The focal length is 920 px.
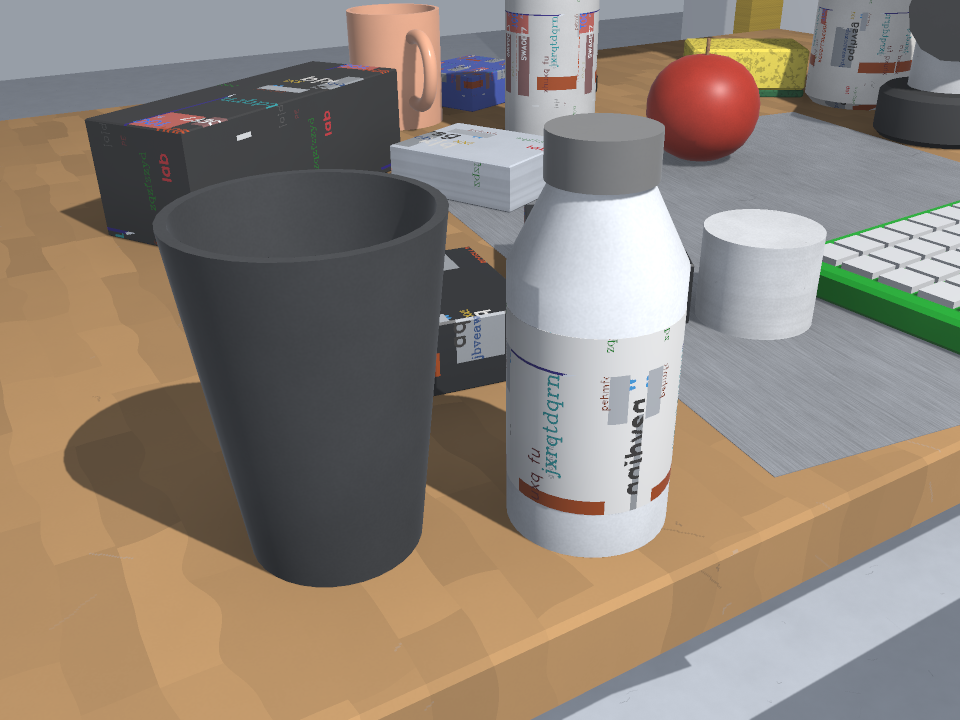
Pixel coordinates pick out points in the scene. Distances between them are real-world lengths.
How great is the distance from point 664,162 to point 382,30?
0.23m

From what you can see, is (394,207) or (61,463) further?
(61,463)

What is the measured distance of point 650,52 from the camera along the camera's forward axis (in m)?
1.02

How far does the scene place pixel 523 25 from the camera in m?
0.62

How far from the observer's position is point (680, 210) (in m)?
0.53

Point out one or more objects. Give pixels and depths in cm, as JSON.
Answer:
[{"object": "cylinder", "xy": [759, 273], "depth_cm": 36.9}]

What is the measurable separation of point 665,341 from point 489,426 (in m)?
0.10

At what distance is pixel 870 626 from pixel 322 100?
2.961 ft

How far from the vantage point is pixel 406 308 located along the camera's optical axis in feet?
0.71

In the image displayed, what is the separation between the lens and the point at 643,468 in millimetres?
251

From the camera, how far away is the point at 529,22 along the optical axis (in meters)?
0.62

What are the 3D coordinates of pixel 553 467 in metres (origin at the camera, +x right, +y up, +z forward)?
(0.020, -0.029, 0.250)

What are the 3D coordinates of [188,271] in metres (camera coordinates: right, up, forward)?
(-0.065, 0.020, 0.205)

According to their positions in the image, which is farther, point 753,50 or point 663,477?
point 753,50

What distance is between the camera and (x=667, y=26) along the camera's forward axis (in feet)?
17.90

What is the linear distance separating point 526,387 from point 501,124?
0.52m

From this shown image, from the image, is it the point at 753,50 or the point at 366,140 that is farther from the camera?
the point at 753,50

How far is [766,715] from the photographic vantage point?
3.168ft
